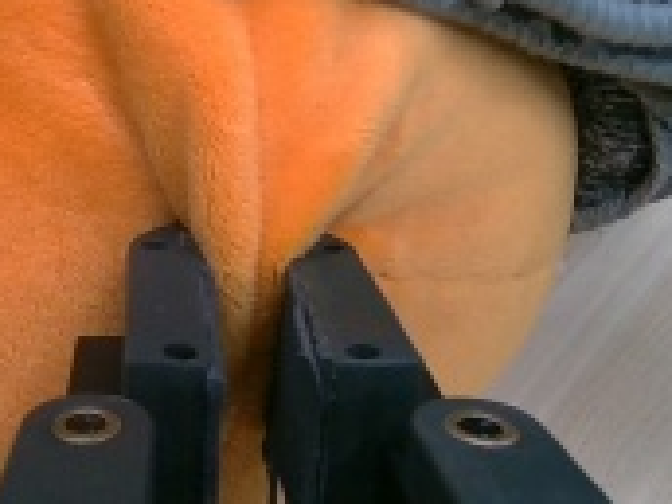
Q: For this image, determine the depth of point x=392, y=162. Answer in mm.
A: 110 mm
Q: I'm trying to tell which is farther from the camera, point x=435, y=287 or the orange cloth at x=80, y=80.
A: point x=435, y=287
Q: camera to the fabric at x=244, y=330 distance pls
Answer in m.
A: 0.100 m
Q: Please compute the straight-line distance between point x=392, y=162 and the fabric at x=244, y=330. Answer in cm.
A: 2.9 cm
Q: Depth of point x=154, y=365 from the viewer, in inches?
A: 3.0 in
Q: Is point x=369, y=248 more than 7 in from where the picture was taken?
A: nope
